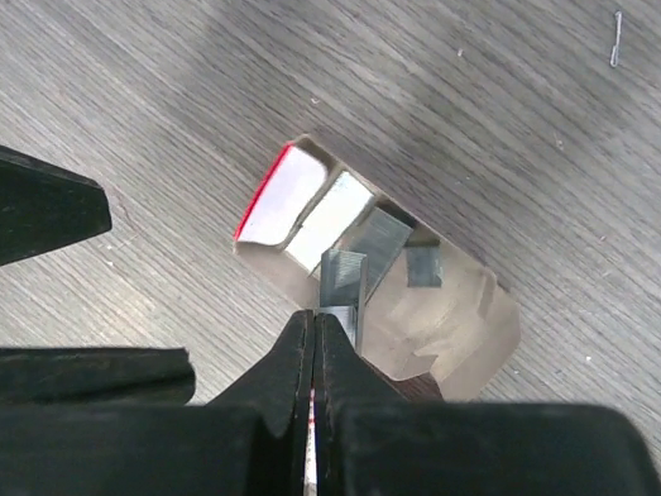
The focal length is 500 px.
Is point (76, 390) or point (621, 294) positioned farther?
point (621, 294)

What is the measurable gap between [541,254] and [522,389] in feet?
0.149

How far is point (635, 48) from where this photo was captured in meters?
0.123

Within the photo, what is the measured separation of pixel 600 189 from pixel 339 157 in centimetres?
7.3

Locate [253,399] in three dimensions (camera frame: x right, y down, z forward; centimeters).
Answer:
(-1.3, 2.5, 8.0)

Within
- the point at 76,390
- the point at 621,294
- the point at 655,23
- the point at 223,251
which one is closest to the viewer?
the point at 76,390

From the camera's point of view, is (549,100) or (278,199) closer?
(549,100)

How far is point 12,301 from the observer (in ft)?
0.684

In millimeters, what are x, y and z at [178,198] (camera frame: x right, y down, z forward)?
(-52, -17, 171)

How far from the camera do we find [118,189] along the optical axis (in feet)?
0.579

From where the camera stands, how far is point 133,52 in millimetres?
159

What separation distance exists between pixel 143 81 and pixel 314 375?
118 mm

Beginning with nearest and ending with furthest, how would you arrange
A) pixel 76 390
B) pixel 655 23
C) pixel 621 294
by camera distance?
pixel 76 390 → pixel 655 23 → pixel 621 294

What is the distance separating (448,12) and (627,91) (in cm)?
5.0

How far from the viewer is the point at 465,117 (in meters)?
0.138

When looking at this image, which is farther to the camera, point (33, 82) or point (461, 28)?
point (33, 82)

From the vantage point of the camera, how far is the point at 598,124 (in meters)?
0.130

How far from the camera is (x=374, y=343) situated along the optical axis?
163 millimetres

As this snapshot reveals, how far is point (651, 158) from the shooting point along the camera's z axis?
0.129 meters

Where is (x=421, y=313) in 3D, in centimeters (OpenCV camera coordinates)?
(2.9, 2.1, 15.7)

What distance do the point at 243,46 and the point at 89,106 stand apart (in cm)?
6.2

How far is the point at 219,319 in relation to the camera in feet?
0.597

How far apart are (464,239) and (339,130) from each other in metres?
0.049
